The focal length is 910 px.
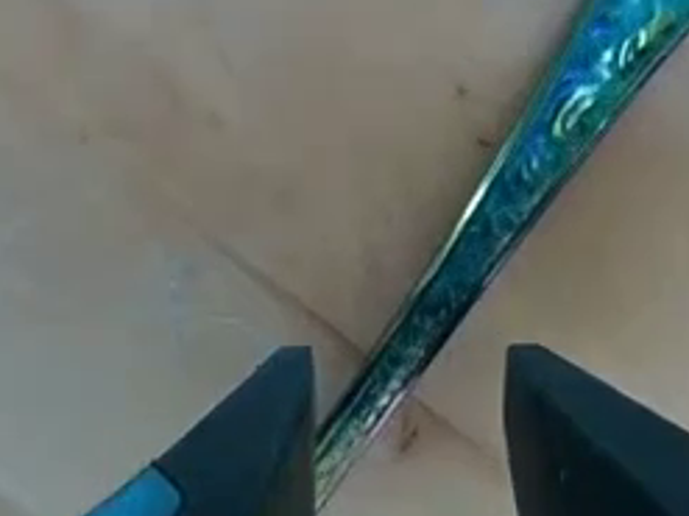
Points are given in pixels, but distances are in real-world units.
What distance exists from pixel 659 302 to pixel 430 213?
3.1cm

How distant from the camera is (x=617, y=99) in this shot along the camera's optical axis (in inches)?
4.02

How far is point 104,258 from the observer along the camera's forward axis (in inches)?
4.31

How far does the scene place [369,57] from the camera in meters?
0.102

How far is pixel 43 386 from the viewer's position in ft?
0.376

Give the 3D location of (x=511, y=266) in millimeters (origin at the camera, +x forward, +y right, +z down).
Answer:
(110, 20, 1)

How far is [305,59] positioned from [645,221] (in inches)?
1.75

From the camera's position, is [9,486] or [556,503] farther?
[9,486]

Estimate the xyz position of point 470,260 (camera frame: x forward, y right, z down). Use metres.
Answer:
(0.108, 0.015, 0.000)

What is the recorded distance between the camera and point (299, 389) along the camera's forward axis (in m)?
0.092

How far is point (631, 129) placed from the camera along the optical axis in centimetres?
10.4

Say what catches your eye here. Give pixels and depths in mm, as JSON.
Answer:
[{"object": "iridescent teal utensil", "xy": [629, 23], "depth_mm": 99}]

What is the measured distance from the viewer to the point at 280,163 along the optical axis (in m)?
0.106

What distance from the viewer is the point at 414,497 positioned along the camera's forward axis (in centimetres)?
12.0

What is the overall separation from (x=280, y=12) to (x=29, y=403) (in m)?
0.058

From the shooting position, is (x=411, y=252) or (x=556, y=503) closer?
(x=556, y=503)
